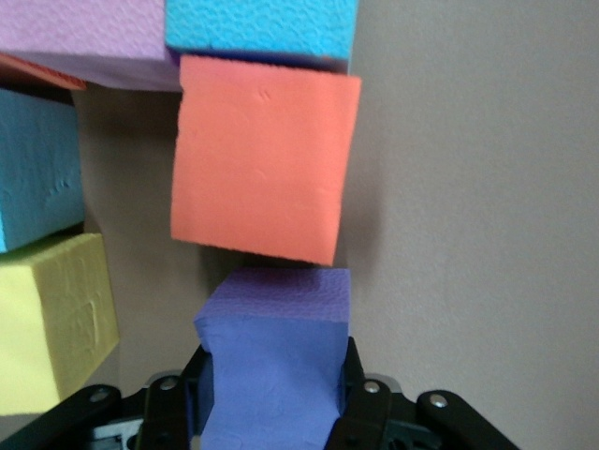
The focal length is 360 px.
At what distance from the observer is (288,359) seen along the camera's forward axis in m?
0.135

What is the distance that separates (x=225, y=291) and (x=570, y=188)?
0.533 feet

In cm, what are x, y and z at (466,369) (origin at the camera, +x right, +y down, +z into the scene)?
(8.6, 7.4, 18.9)

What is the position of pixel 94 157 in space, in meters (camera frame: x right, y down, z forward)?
(-0.105, -0.036, 0.183)

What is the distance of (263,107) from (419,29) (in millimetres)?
91

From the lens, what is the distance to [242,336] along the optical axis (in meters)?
0.134

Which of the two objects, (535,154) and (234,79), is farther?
(535,154)

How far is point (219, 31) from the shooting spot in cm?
10.9

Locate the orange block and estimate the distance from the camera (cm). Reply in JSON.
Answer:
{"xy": [264, 159], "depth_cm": 11.8}

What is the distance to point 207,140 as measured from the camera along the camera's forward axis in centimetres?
11.9

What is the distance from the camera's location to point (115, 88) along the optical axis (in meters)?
0.175

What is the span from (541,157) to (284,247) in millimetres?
128

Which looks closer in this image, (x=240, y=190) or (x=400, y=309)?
(x=240, y=190)

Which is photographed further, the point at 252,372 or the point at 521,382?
the point at 521,382

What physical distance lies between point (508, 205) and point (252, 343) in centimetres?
13.2

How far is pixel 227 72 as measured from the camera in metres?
0.113

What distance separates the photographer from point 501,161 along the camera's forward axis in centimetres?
16.6

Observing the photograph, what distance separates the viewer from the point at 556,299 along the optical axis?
177 millimetres
